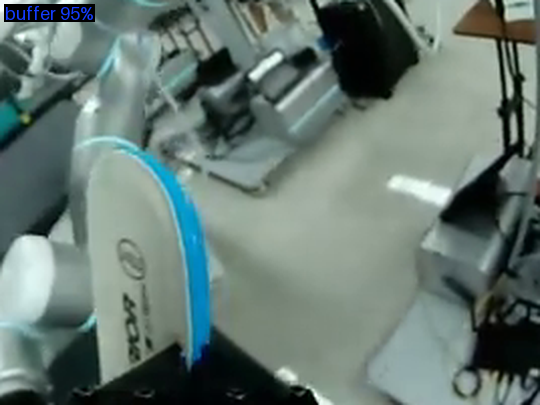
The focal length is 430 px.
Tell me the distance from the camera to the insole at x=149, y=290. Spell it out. thirteen centimetres
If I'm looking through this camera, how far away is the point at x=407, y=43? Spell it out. two hundred twenty-three centimetres
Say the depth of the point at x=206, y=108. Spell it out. two hundred forty-one centimetres
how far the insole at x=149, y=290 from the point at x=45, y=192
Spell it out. one hundred thirty-five centimetres
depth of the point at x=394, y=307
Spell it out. one hundred thirty-three centimetres
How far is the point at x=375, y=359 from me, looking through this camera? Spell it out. one hundred fifteen centimetres
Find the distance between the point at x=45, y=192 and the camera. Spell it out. one hundred twenty-eight centimetres
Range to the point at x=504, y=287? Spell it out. ninety-nine centimetres
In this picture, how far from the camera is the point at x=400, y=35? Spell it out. two hundred thirteen centimetres
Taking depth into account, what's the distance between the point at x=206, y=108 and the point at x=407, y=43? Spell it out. one hundred twenty-four centimetres
